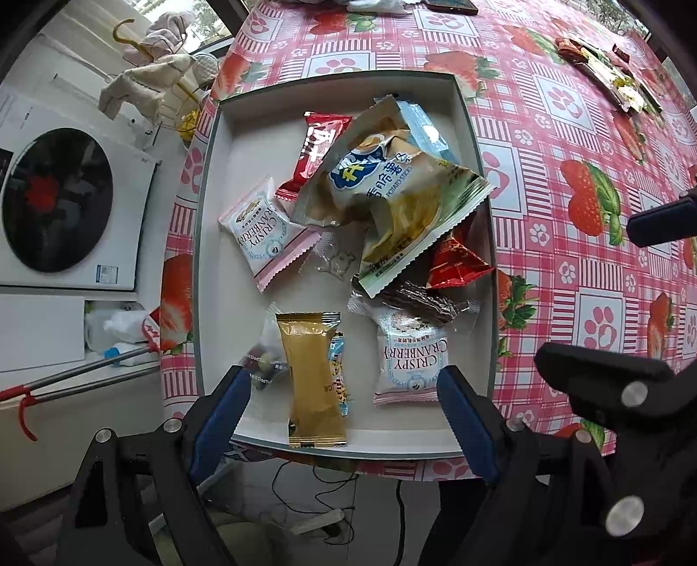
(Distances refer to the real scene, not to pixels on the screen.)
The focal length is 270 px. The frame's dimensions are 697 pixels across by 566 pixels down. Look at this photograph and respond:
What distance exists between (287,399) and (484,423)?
6.68 inches

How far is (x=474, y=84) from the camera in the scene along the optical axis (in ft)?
0.67

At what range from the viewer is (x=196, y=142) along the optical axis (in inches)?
8.20

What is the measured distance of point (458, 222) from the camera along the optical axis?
0.520ft

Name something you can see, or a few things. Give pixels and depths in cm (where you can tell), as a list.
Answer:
- red packet (316, 151): 19.6 cm
- red crinkled pouch (455, 260): 16.5 cm
- Crispy Cranberry packet (409, 354): 17.3 cm
- worktop (565, 128)
- white box (344, 86): 19.8 cm
- gold packet (312, 375): 17.1 cm

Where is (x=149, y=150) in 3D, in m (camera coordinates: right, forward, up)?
(-1.037, 1.011, 0.716)

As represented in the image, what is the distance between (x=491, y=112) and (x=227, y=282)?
297 millimetres

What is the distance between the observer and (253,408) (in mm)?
204

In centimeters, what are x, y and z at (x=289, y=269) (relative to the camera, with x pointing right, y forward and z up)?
(-4.7, 21.0, 1.1)

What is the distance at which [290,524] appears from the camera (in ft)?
2.44

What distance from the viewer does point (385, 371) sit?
0.570 ft

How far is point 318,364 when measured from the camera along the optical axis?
0.17m

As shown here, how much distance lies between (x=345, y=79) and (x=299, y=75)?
86mm

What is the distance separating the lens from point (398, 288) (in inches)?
6.94

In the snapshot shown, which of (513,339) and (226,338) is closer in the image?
(513,339)

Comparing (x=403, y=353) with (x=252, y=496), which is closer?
(x=403, y=353)

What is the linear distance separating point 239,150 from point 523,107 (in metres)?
0.29

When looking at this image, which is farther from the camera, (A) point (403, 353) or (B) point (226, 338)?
(B) point (226, 338)
